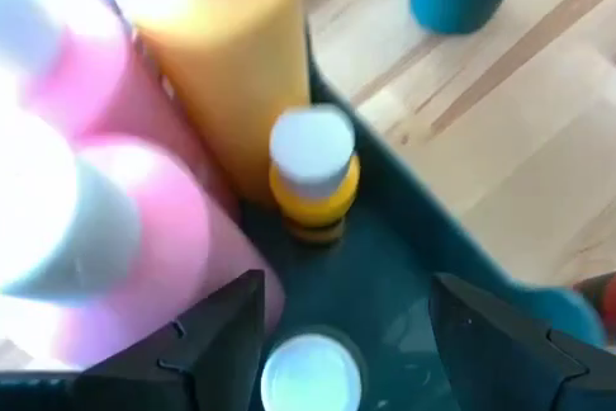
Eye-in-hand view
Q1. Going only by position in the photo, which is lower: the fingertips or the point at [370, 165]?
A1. the fingertips

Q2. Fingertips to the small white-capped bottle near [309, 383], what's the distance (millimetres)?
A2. 25 mm

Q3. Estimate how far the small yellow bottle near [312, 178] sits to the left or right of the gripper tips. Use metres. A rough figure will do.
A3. left: 0.01 m

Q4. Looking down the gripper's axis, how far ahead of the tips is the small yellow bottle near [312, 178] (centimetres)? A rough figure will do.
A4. 3 cm

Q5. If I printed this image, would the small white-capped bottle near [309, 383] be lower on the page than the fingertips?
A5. yes

